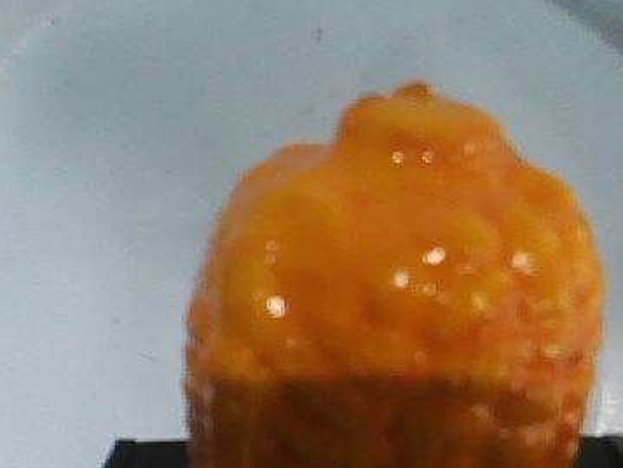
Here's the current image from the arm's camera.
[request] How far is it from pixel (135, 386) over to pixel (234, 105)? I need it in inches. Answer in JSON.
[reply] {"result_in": 2.4}
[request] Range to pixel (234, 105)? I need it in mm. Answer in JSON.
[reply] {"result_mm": 159}
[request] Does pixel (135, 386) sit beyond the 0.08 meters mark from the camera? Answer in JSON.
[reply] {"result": true}
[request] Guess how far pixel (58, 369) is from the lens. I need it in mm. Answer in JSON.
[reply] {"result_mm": 179}
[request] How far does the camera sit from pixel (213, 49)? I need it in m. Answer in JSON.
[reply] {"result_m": 0.157}
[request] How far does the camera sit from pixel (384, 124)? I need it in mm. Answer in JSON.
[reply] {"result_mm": 84}
